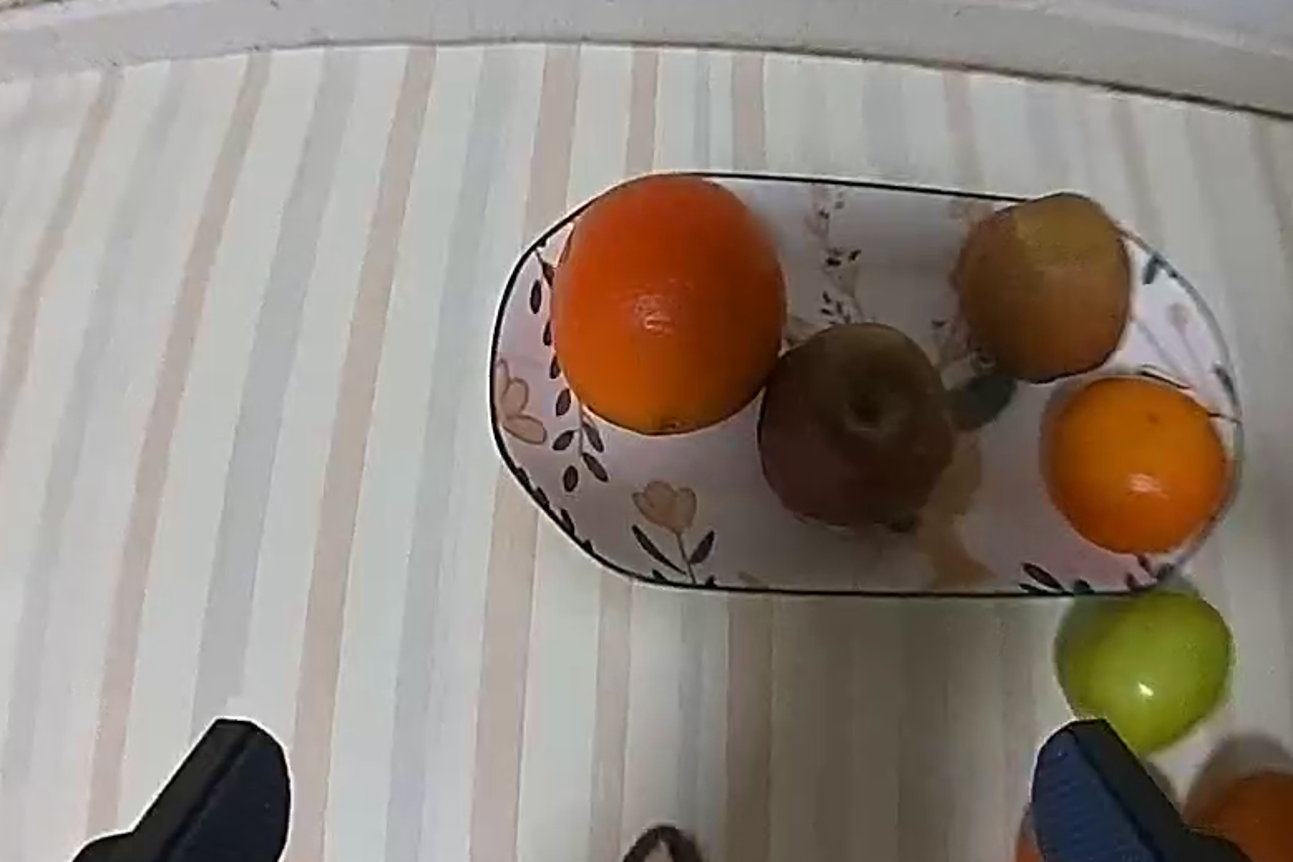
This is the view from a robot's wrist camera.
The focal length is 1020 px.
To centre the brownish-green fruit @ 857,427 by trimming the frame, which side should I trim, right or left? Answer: left
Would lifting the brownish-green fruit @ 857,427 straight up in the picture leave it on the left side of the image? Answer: no
